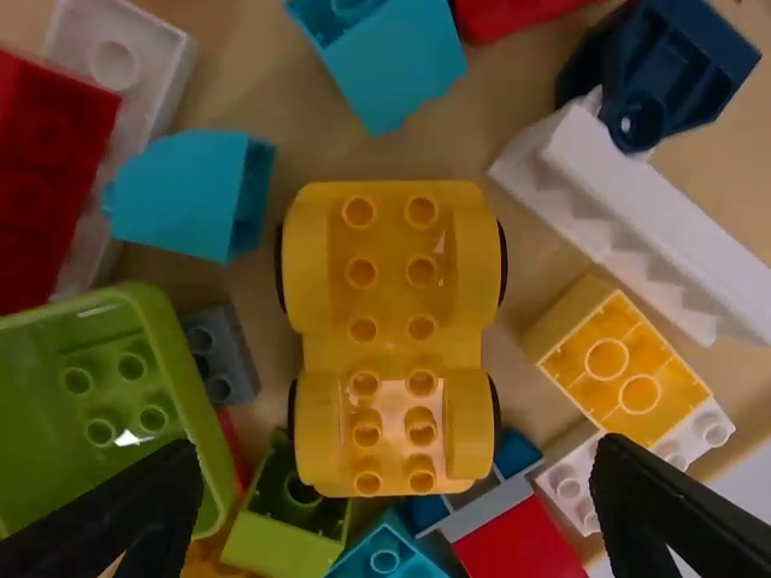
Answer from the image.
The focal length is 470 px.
- How far does the TCP still need to travel forward to reach the level of the yellow block @ (608, 363)? (in centimetres) No need to be exact.
- 5 cm
- How far do you have to raise or lower the gripper, in its own frame, to point straight at the red block @ (518, 543)? (in centimetres) No need to be exact.
- down 7 cm
- To line the hand up with the dark blue block @ (681, 72), how far left or right, and how far up or down? (in centimetres) No need to be exact.
- right 7 cm; up 7 cm
- Which of the teal sloped block @ (187, 194) and the white studded block @ (693, 440) is closer to the fingertips of the robot arm?
- the teal sloped block
- side-to-side offset of the yellow block @ (608, 363) from fingertips
(in centimetres) No need to be exact.
- right 6 cm
- Quick one: gripper-relative move to the long white block @ (651, 230), all three components? (in centimetres) No need to be exact.
- right 6 cm; up 4 cm; forward 4 cm
- Can you see if the red block @ (518, 543) is left of the fingertips? Yes or no?
- no
